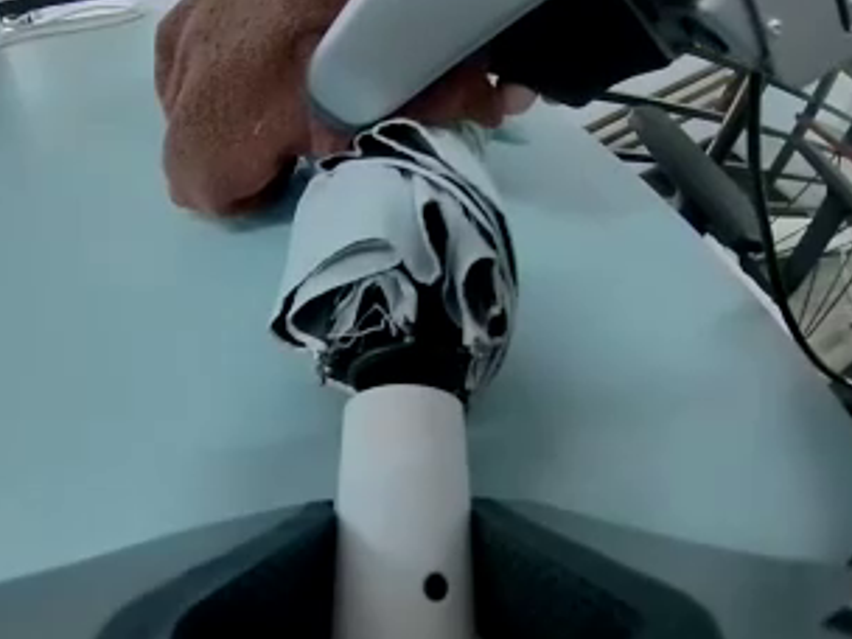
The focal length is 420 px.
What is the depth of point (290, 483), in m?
0.113
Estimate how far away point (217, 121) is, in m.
0.113
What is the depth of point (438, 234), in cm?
10.5
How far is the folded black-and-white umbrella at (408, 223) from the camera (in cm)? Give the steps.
Real span ≈ 5.7 cm
Edges: (388, 350), (424, 126)
Span in the image = √((424 − 388)² + (350 − 126)²) = 227 px
Depth = focal length × real span ÷ span in the image = 420 × 5.7 ÷ 227 = 10.5 cm
